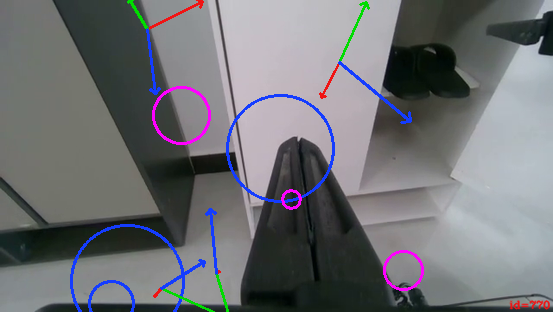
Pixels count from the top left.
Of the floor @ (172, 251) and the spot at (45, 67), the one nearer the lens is the spot at (45, 67).
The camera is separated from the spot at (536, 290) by 0.612 meters.
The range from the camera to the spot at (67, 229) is 0.704 meters.
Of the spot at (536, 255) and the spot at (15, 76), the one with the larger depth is the spot at (536, 255).
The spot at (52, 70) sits 0.383 meters from the camera.
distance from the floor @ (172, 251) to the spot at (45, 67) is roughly 0.480 meters
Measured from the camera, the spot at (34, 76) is 0.385 meters away.
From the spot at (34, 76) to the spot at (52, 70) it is 0.027 meters.
